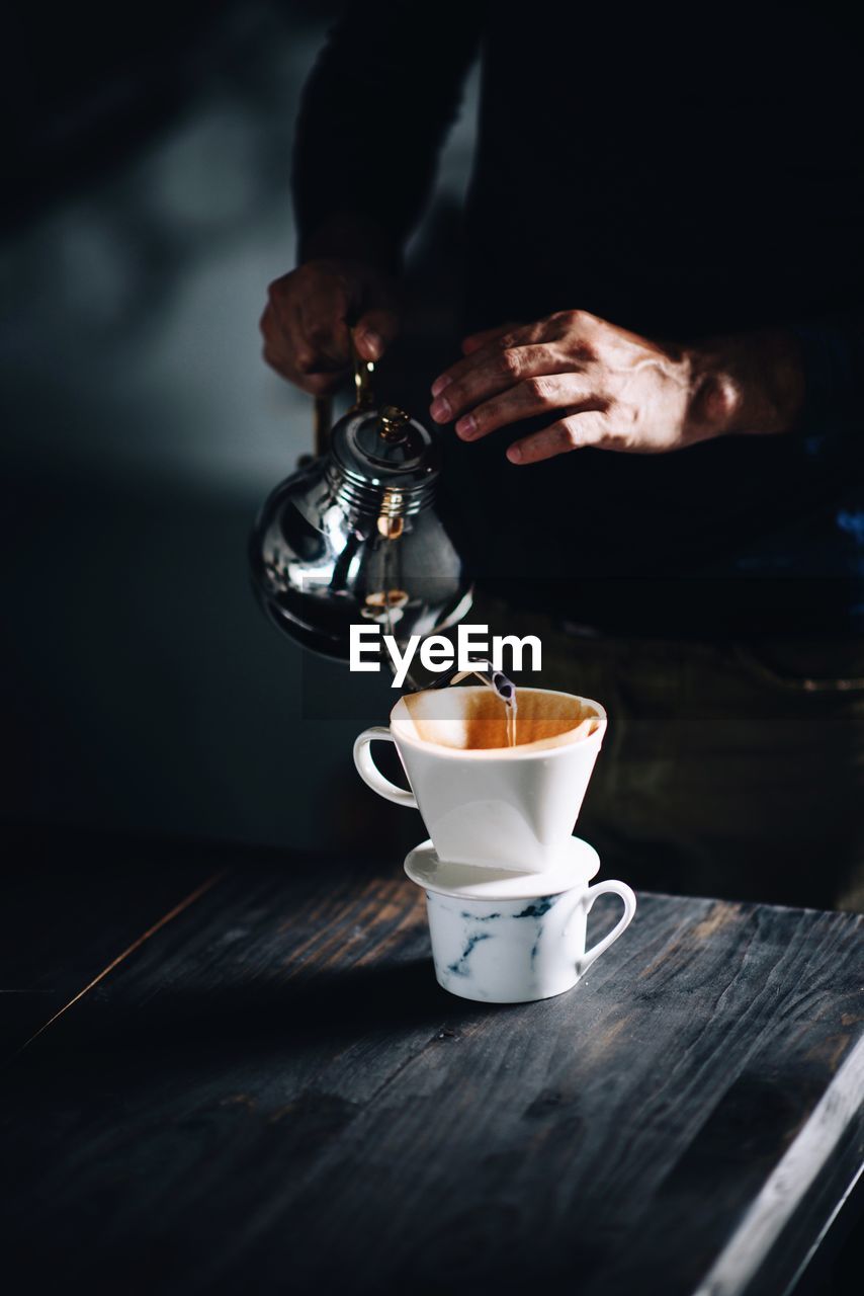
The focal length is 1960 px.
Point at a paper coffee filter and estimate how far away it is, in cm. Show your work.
Position in the image: (491, 722)
Endpoints: (393, 717), (600, 720)
Apparent size = sqrt((600 - 393)**2 + (720 - 717)**2) = 207 px
Physical size ~ 11.5 cm
Distance = focal length * physical size / apparent size = 1960 * 11.5 / 207 = 108.9 cm
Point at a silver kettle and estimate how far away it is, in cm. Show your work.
Position in the image: (360, 535)
Endpoints: (342, 658), (373, 366)
Apparent size = sqrt((373 - 342)**2 + (658 - 366)**2) = 294 px
Physical size ~ 17.3 cm
Distance = focal length * physical size / apparent size = 1960 * 17.3 / 294 = 115.3 cm
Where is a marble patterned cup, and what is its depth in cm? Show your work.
Position in the image: (512, 929)
Endpoints: (429, 924), (620, 932)
Apparent size = sqrt((620 - 429)**2 + (932 - 924)**2) = 191 px
Physical size ~ 10.3 cm
Distance = focal length * physical size / apparent size = 1960 * 10.3 / 191 = 105.7 cm
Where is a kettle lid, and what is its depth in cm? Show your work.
Position in the image: (384, 449)
Endpoints: (332, 433), (439, 466)
Apparent size = sqrt((439 - 332)**2 + (466 - 433)**2) = 112 px
Physical size ~ 6.5 cm
Distance = focal length * physical size / apparent size = 1960 * 6.5 / 112 = 113.8 cm
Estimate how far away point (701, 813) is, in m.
1.517
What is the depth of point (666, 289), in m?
1.371
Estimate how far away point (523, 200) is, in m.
1.422
